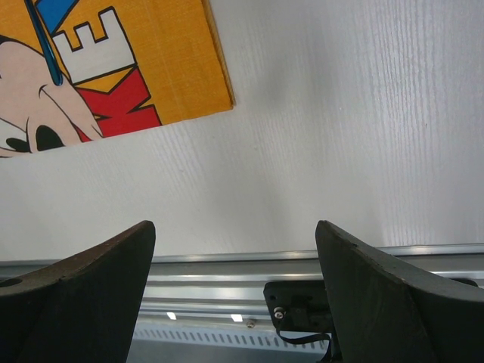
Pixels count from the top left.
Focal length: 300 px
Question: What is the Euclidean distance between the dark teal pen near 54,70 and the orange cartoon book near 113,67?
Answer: They're about 61 millimetres apart.

